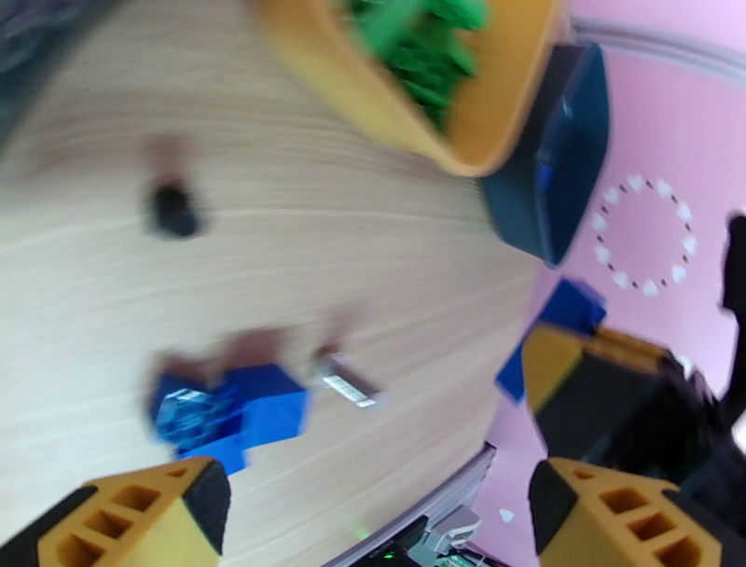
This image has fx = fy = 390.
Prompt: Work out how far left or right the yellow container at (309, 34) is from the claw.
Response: Should be 2.6 cm left.

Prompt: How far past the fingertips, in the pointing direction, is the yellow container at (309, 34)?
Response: The yellow container at (309, 34): 9.1 cm.

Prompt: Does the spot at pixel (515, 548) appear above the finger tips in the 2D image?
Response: No.

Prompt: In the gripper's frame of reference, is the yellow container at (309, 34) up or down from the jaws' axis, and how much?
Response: It's 11.4 cm up.

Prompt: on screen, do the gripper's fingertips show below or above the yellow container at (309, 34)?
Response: The gripper's fingertips appear below the yellow container at (309, 34) in the image.

